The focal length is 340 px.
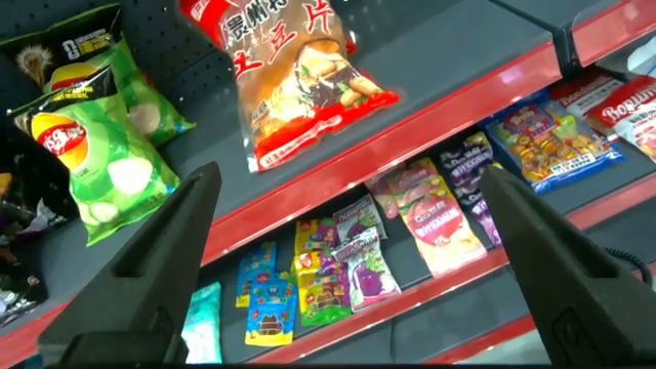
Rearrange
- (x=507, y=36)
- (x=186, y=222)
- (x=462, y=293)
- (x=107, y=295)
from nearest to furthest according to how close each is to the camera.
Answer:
(x=107, y=295)
(x=186, y=222)
(x=507, y=36)
(x=462, y=293)

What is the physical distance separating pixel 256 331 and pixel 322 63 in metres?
0.57

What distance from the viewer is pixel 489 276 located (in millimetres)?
980

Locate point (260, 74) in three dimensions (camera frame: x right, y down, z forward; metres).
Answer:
(-0.076, -0.135, 0.387)

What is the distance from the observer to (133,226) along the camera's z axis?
1.472 ft

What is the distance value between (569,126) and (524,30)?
443mm

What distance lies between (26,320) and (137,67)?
1.249 feet

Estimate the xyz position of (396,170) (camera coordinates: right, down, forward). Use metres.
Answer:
(0.164, -0.051, 0.811)

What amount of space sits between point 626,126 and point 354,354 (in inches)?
33.57

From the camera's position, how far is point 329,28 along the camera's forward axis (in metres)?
0.37

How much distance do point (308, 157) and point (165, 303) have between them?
0.29 meters

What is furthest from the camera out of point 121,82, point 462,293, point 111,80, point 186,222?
point 462,293

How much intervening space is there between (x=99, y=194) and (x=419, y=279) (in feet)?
1.80

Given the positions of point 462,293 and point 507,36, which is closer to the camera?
point 507,36

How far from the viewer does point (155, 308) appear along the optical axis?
79 millimetres

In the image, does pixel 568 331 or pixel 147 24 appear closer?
pixel 568 331

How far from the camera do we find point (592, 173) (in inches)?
25.07

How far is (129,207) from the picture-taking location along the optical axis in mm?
429

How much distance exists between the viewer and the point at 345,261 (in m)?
0.72

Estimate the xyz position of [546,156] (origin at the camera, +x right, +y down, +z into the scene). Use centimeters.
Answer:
(43.0, -7.1, 66.4)

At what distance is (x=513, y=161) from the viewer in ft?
2.27

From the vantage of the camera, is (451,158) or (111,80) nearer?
(111,80)

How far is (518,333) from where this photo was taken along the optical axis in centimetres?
91.7
